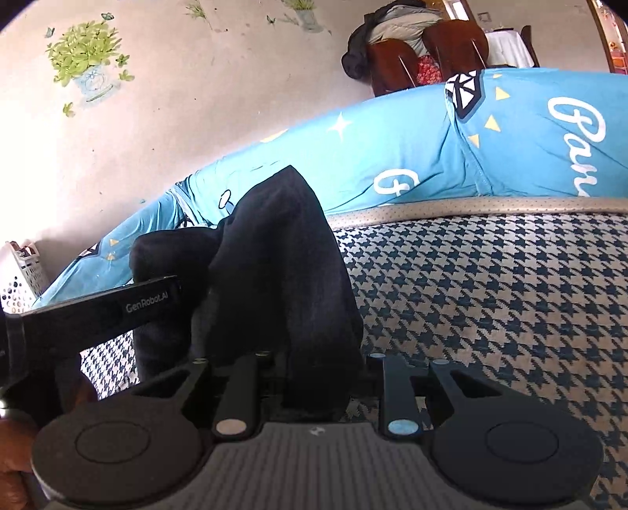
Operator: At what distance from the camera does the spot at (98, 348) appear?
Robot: About 466mm
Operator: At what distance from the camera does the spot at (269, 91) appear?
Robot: About 1212mm
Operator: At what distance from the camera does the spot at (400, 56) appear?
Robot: About 1263mm
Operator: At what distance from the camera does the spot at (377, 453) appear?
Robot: About 48mm
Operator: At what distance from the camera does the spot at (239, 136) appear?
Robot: About 1165mm
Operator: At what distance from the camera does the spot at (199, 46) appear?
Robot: About 937mm
